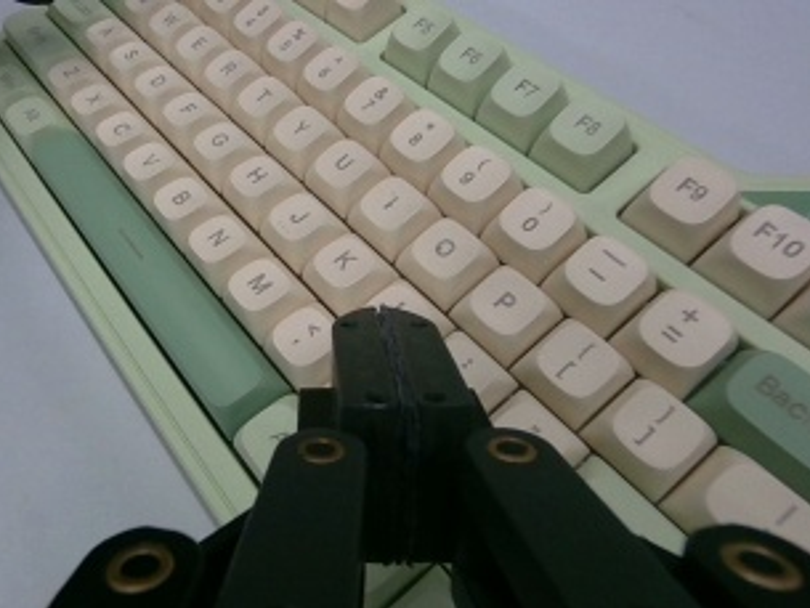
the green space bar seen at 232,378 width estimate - 18 millimetres.
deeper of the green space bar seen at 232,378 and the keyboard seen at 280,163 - The keyboard.
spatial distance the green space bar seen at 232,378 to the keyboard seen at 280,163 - 68 millimetres.
